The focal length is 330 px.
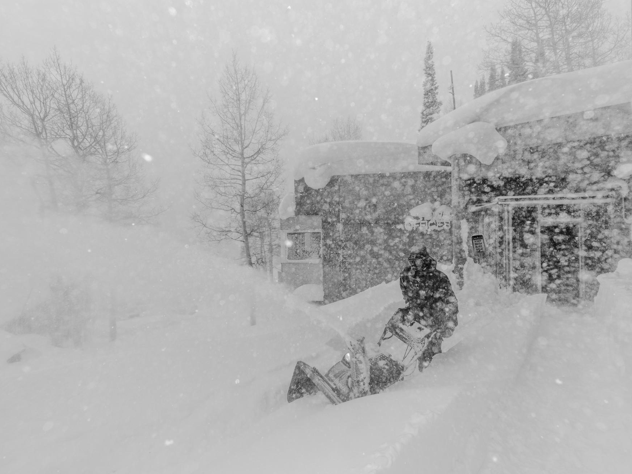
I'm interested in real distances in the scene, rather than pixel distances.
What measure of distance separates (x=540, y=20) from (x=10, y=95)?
24533 millimetres

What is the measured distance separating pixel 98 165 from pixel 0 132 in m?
3.86

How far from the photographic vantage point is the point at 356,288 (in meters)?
12.6

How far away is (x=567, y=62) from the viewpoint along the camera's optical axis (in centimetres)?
1876

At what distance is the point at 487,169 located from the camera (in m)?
9.39

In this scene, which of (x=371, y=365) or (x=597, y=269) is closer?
(x=371, y=365)

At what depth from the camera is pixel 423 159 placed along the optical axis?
11.4 metres

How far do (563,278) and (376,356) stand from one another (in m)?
7.01

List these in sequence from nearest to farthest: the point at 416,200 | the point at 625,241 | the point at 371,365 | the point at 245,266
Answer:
the point at 371,365
the point at 625,241
the point at 416,200
the point at 245,266

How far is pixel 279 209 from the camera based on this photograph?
14.6 m

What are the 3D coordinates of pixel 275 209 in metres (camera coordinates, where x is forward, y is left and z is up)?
(22.59, 2.75, 1.86)

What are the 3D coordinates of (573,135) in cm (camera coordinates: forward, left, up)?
(836, -638, 251)

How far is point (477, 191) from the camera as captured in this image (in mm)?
9685

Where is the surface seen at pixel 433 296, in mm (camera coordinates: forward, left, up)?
(4910, -1727, -876)

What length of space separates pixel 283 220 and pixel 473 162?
788cm

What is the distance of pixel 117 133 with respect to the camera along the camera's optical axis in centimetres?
1346

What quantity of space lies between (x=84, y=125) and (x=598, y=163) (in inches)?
643

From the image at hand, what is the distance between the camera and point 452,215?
1096 cm

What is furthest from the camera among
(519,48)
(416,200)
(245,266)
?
(519,48)

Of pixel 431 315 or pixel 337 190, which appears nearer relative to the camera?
pixel 431 315

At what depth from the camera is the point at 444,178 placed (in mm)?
12237

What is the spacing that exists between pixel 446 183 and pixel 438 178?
33 cm

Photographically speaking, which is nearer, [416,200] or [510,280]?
[510,280]
